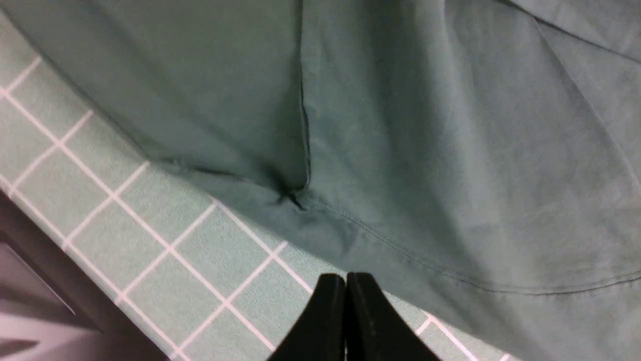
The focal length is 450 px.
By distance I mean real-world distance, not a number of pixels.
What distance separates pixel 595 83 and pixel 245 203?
224mm

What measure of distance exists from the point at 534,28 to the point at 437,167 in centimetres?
10.3

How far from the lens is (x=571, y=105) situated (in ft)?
0.905

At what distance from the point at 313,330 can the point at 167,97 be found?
0.228 m

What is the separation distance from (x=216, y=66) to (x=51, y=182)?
0.398 feet

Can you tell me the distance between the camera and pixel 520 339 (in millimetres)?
274

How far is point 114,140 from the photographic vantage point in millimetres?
276

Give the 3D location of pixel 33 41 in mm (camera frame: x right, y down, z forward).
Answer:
(-181, -90, 278)

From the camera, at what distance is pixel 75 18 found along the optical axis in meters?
0.278

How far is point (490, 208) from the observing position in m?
0.273

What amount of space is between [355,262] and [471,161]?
9.3 cm

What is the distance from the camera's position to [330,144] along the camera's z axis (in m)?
0.274

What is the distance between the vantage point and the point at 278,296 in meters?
0.275

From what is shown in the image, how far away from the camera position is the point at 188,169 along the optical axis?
0.901ft

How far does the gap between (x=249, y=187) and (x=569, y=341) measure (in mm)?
213

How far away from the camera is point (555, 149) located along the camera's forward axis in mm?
275

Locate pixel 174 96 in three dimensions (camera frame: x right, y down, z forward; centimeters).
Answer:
(-9.4, -5.6, 27.6)

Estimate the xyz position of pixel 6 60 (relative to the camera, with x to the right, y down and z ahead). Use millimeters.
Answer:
(-198, -79, 278)
